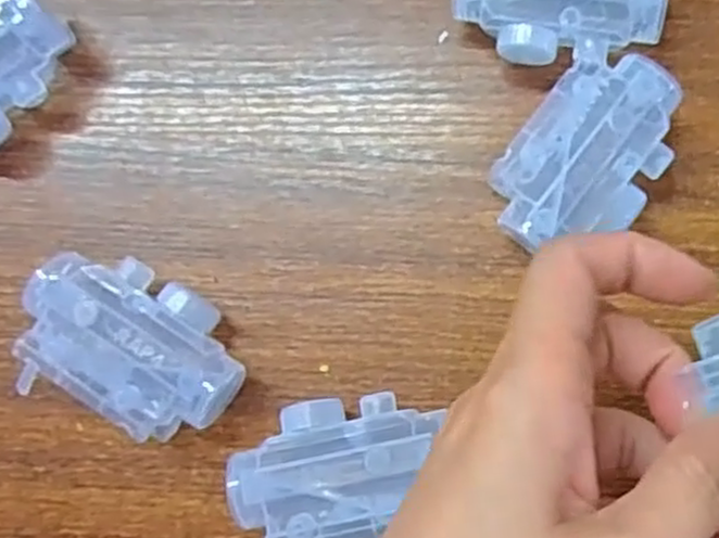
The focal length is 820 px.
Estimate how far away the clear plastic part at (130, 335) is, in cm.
26.5
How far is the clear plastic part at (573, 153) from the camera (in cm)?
27.1
